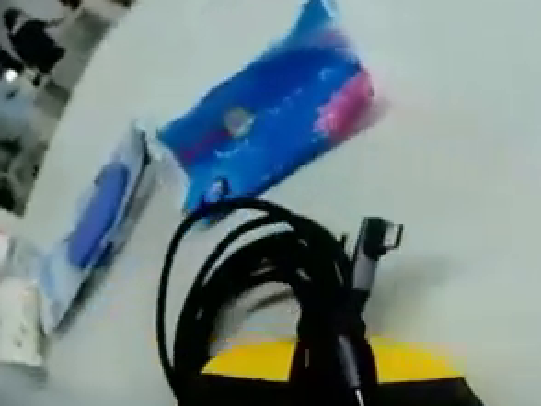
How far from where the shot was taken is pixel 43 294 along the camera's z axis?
1.105 feet

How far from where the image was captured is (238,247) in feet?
0.638

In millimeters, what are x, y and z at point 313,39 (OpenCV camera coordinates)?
(21, -83, 185)

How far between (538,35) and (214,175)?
0.594ft

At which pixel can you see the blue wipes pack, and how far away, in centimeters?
(269,109), 21.1 centimeters

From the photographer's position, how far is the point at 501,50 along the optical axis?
5.14 inches

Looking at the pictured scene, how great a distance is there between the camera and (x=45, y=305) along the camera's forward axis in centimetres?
32.8

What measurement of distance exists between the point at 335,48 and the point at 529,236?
0.129 metres

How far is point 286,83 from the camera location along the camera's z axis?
20.4 cm

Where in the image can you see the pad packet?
(94, 225)

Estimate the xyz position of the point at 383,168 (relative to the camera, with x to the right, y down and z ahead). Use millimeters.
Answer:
(46, -14, 152)

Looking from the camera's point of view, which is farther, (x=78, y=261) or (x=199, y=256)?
(x=78, y=261)

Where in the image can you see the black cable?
[254, 280]

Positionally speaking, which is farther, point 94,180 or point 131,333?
point 94,180

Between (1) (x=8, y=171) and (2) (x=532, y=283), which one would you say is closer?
(2) (x=532, y=283)

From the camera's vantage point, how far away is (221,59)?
31.6 centimetres

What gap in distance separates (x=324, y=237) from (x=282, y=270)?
3.1cm

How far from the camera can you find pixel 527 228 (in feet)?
0.334

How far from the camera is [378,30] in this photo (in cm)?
19.1

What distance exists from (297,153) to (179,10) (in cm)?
46.6
